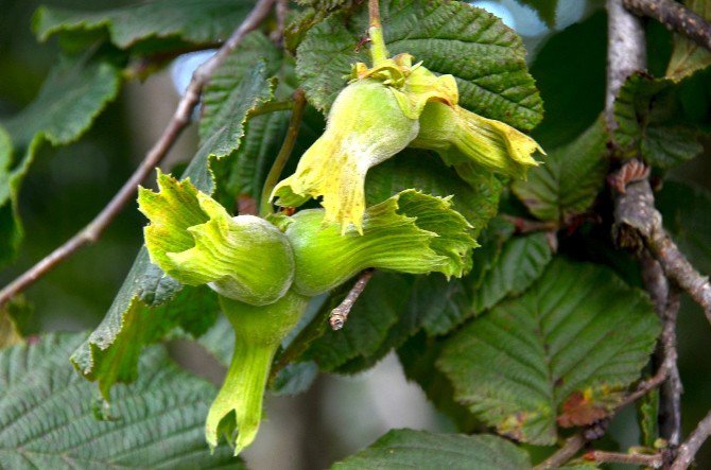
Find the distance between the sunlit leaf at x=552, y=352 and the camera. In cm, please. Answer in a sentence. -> Along the camera's viewing axis, the sunlit leaf at x=552, y=352 is 37.3 centimeters out.
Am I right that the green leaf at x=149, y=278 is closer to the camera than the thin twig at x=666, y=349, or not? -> Yes
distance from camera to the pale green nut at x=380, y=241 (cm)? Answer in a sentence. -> The camera is separated from the pale green nut at x=380, y=241 by 28.3 centimeters.
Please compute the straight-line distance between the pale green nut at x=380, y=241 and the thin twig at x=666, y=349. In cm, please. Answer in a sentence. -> Measured point to point, the pale green nut at x=380, y=241 and the thin twig at x=666, y=349 are 10.7 centimeters apart.
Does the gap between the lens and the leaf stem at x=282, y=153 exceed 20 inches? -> No
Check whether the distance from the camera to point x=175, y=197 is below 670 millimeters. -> Yes
